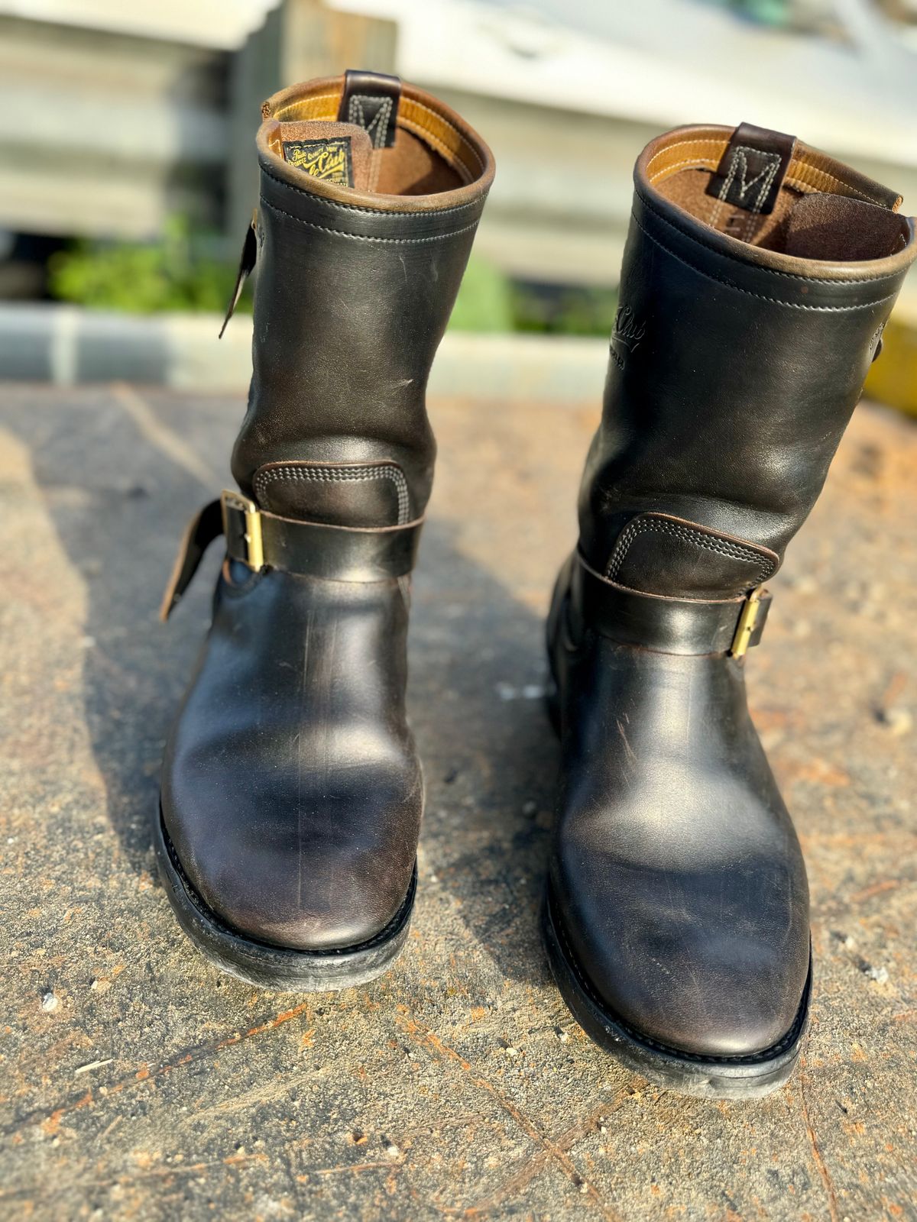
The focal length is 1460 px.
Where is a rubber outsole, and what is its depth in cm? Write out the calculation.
Location: (662, 1057)
Opposite edges: (552, 974), (782, 1084)
Apparent span = √((782 − 552)² + (1084 − 974)²) = 255 px
Actual span ≈ 9.3 cm
Depth = focal length × actual span / apparent span = 1460 × 9.3 / 255 = 53.2 cm
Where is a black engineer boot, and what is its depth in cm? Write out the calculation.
Location: (324, 549)
Opposite edges: (273, 981), (376, 79)
Apparent span = √((376 − 273)² + (981 − 79)²) = 908 px
Actual span ≈ 36.9 cm
Depth = focal length × actual span / apparent span = 1460 × 36.9 / 908 = 59.3 cm
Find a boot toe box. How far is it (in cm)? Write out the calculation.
Location: (692, 955)
Opposite edges: (560, 918), (805, 987)
Apparent span = √((805 − 560)² + (987 − 918)²) = 255 px
Actual span ≈ 9.6 cm
Depth = focal length × actual span / apparent span = 1460 × 9.6 / 255 = 55.0 cm
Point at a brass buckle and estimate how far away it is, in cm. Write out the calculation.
Location: (242, 529)
Opposite edges: (230, 492), (256, 571)
Apparent span = √((256 − 230)² + (571 − 492)²) = 83 px
Actual span ≈ 3.6 cm
Depth = focal length × actual span / apparent span = 1460 × 3.6 / 83 = 63.3 cm
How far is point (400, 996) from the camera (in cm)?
57.4
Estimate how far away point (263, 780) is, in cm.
58.2
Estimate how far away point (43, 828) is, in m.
0.619
